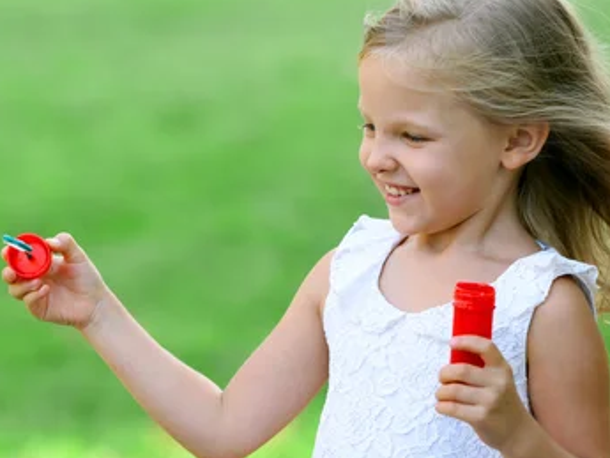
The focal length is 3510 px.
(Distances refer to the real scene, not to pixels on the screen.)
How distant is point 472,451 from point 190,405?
0.59 meters

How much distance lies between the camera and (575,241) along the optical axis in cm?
457

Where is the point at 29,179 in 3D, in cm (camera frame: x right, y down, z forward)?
(-127, -23, 1611)

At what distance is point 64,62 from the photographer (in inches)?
813

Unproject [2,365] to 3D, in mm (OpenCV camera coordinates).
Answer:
(-992, 447, 11515)

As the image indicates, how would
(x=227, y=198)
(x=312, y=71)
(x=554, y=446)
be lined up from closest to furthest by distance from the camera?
(x=554, y=446)
(x=227, y=198)
(x=312, y=71)

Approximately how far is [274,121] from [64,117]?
126cm

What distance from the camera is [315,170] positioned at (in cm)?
1575

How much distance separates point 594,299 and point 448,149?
0.51m

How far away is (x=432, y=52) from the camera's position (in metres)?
4.23

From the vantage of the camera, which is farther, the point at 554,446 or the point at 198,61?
the point at 198,61

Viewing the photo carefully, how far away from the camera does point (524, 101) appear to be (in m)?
4.28

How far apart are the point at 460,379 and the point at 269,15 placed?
19.3m

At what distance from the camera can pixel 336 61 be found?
19.9 metres

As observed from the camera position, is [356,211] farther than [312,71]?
No

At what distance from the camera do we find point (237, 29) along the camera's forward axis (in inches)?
873

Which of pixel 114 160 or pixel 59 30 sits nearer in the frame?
pixel 114 160

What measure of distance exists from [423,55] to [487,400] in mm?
667

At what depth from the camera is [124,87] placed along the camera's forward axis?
19.5 metres

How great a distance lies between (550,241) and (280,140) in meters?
12.5

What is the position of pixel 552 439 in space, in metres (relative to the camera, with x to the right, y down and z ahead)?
(0.28, 0.24, 3.99)

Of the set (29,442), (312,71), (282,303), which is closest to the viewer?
(29,442)

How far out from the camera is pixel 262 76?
1949 centimetres
